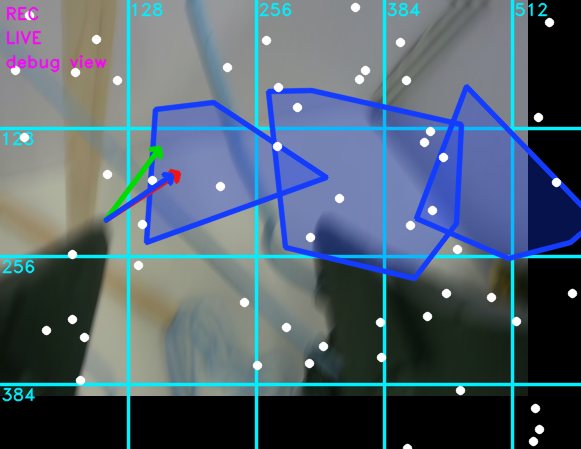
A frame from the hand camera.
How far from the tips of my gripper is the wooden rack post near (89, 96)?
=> approximately 0.135 m
